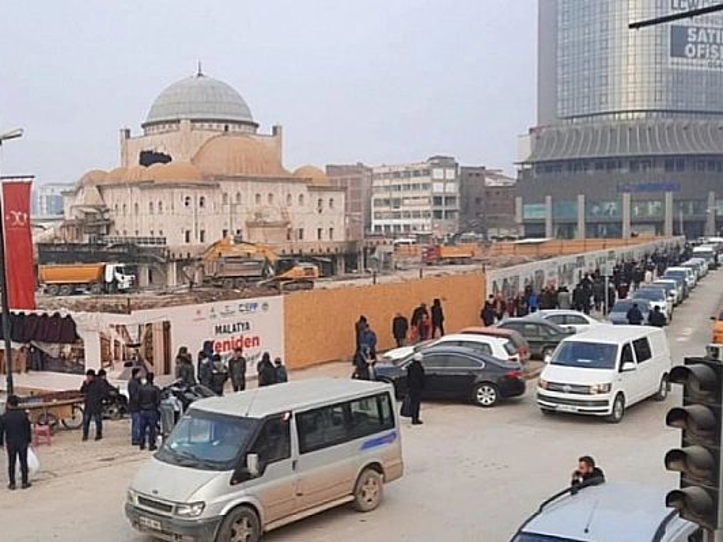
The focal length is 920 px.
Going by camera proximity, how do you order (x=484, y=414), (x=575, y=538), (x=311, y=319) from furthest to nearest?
1. (x=311, y=319)
2. (x=484, y=414)
3. (x=575, y=538)

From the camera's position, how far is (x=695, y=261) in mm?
52322

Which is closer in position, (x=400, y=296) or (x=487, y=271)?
(x=400, y=296)

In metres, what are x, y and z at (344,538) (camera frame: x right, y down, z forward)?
(-0.20, 3.13, 10.79)

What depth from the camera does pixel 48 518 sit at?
1183 cm

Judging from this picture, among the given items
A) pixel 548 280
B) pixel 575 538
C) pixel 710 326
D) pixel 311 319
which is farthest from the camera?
pixel 548 280

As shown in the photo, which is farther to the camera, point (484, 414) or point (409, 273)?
point (409, 273)

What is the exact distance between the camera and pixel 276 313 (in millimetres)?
22913

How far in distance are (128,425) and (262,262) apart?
79.4ft

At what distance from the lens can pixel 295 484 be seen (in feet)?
35.1

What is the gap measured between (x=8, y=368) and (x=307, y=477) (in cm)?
791

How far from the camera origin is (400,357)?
20.6 metres

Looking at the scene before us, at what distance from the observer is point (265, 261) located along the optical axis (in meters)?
42.3

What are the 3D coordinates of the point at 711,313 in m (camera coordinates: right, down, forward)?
(13.68, 1.65, 35.43)

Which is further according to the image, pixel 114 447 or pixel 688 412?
pixel 114 447

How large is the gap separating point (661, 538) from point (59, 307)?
20.1 meters

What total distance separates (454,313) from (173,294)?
10.5m

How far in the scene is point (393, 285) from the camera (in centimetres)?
2753

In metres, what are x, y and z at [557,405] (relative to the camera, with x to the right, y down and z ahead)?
(3.72, 2.55, 17.27)

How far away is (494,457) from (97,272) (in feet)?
96.3

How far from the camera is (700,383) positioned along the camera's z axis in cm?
485

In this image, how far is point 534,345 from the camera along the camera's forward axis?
2451cm

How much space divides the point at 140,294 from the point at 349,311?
47.2 ft
